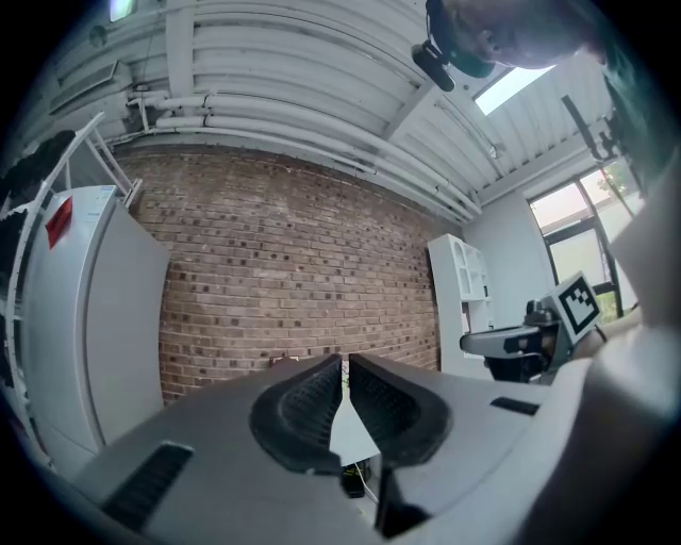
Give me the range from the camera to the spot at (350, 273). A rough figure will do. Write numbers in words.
One hundred sixteen centimetres.
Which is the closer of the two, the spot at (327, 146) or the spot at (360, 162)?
The spot at (327, 146).
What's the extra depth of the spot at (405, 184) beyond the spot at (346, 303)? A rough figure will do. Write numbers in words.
Forty-eight centimetres.
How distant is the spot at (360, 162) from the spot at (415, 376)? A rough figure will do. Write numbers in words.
One hundred seventy centimetres.
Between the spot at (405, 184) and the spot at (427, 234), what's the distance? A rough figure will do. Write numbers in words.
Sixty-two centimetres.
